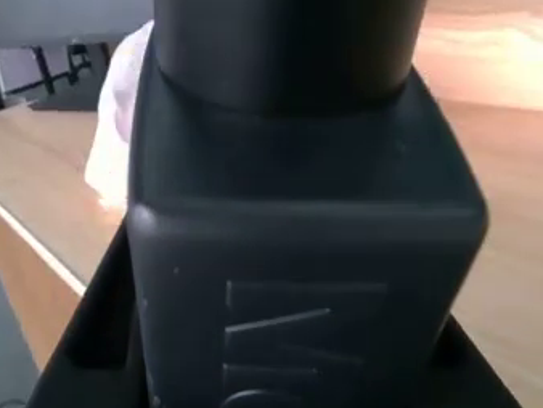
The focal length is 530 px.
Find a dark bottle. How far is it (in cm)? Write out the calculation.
Position in the image: (306, 216)
Edge pixels: (130, 205), (484, 205)
Size in pixels = 484 - 130 = 354 px
Real size ≈ 3.6 cm
Distance from the camera = focal length * real size / size in pixels = 530 * 3.6 / 354 = 5.4 cm
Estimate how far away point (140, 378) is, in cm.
7.9
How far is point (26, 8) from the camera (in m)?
1.097
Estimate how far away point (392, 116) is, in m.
0.063
